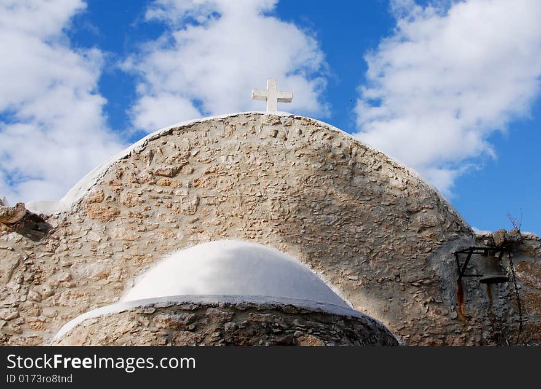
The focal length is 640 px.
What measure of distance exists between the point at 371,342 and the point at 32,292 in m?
3.18

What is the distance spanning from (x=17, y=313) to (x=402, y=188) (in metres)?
4.14

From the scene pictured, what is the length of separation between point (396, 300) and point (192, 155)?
8.59 feet

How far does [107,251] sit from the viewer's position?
6.23 meters

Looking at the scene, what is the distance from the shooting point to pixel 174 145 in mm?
6875

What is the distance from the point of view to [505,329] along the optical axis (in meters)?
6.62

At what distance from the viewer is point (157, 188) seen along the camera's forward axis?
663 centimetres

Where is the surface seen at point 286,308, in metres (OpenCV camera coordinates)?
(0.12, 0.81, 4.52)

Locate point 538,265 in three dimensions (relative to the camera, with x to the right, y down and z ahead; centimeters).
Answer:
(294, 78, 699)

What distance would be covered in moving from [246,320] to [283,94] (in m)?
3.82

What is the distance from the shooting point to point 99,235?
6.31 metres

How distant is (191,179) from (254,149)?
78cm

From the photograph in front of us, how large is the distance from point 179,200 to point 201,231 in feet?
1.41

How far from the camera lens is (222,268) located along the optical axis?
16.6ft

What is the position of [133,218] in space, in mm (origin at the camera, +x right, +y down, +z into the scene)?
(-1385, 242, 6438)

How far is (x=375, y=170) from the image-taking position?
23.4 feet

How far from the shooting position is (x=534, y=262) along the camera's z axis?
700 centimetres

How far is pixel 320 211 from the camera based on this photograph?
266 inches
